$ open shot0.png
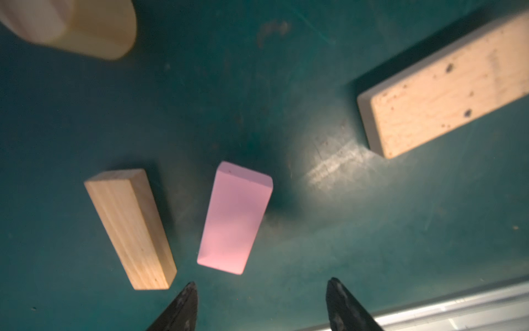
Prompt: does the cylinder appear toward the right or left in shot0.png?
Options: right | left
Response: left

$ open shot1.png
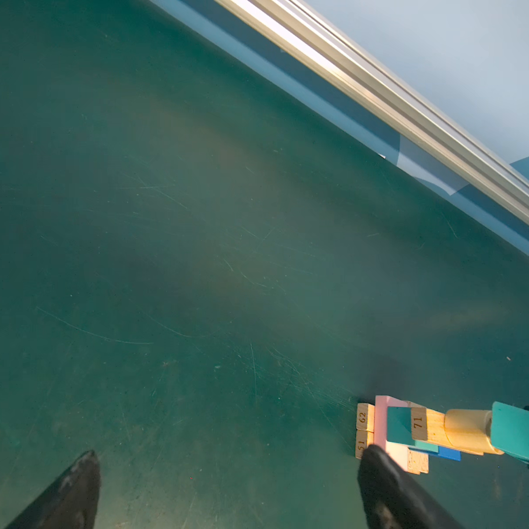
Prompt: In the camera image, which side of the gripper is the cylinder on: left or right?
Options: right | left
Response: right

